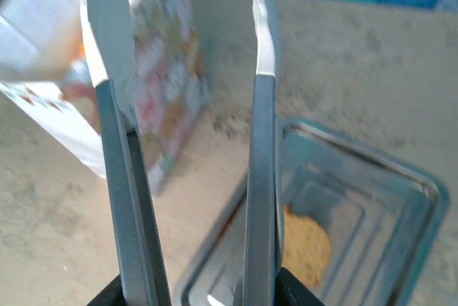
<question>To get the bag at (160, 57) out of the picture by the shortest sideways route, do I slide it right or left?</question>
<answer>left</answer>
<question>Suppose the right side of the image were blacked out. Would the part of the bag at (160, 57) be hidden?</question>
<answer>no</answer>
